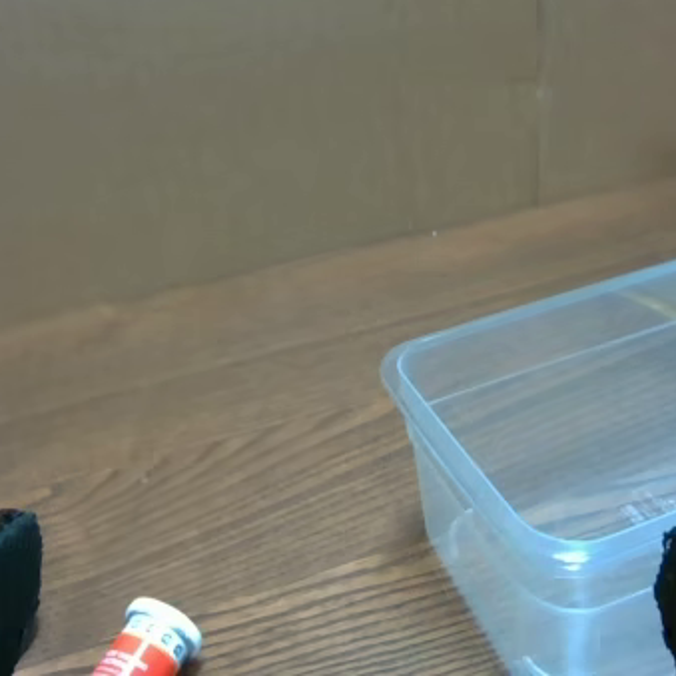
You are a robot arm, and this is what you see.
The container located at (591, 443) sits 29.5 cm from the gripper's fingertips.
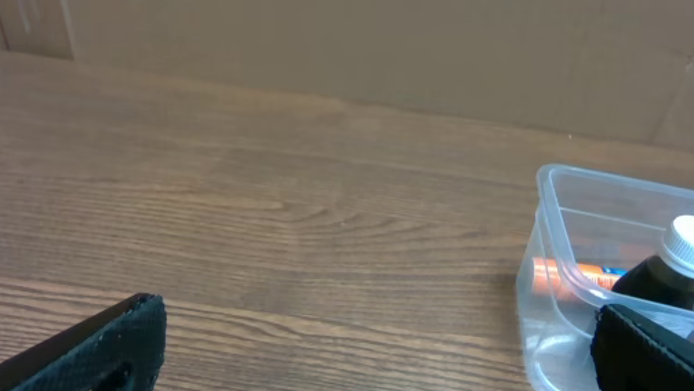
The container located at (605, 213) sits 28.2 cm from the gripper's fingertips.
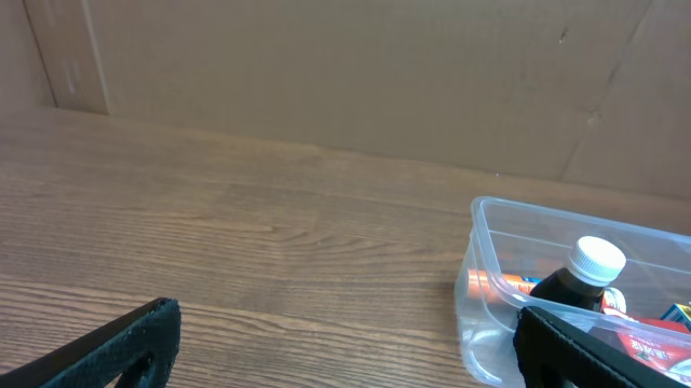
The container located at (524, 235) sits 28.3 cm from the gripper's fingertips.
